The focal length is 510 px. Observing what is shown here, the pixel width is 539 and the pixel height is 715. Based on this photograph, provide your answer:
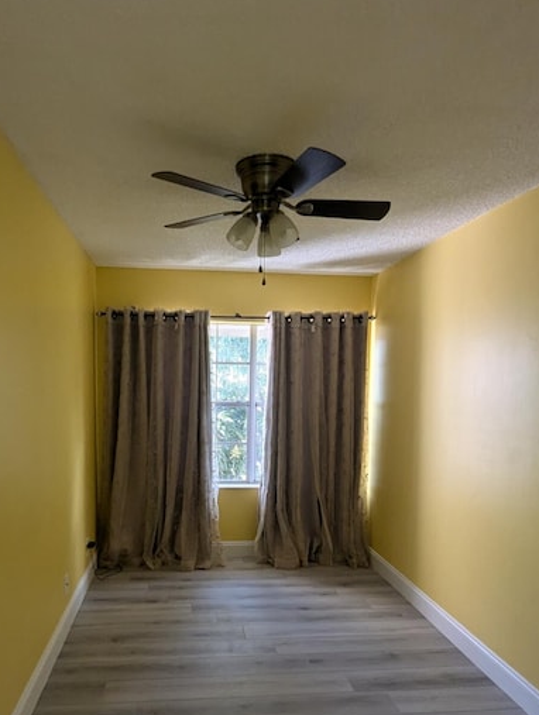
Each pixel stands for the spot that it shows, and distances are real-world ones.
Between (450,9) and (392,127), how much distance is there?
0.60 metres

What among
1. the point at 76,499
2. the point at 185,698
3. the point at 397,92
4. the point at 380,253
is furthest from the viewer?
the point at 380,253

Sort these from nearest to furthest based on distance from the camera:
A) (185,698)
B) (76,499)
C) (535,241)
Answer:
(185,698) < (535,241) < (76,499)

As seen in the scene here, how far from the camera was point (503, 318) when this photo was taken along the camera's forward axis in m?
2.73

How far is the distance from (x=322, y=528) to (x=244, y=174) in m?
2.98

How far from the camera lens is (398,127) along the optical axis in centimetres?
204

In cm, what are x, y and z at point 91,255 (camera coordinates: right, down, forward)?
(-135, -73, 388)

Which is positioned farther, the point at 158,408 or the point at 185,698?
the point at 158,408

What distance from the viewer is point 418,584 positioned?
11.1 ft

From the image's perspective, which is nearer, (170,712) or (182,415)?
(170,712)

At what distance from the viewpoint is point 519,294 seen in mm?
2626

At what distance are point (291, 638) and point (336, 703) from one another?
647mm

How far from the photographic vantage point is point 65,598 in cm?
280

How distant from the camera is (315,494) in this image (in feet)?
13.8

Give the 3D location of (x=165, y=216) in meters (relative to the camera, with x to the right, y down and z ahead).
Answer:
(-0.59, -0.75, 2.93)

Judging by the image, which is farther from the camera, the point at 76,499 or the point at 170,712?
the point at 76,499

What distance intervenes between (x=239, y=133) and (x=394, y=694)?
8.51 feet

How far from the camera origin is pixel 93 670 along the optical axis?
2379mm

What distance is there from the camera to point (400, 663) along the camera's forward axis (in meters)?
2.62

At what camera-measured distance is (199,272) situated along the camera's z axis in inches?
171

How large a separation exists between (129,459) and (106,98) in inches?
112

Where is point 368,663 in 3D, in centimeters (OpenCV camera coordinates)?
(54, 168, 260)

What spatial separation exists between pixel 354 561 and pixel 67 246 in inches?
128
